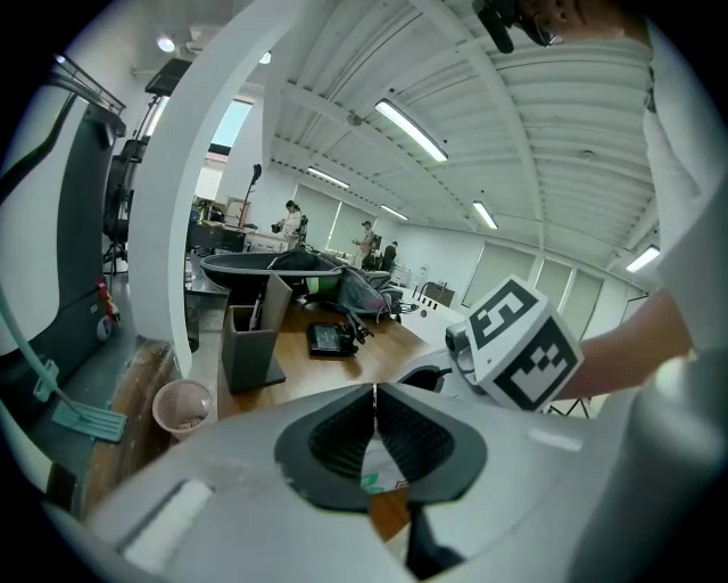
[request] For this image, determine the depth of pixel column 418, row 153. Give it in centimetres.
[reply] 225.6
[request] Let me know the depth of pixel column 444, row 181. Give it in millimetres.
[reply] 2776
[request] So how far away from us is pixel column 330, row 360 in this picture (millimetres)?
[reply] 344
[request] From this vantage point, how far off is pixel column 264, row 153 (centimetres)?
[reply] 315.7
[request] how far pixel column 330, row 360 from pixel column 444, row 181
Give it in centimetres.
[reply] 368.4
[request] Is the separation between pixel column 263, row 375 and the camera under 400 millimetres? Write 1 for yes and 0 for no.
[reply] 1
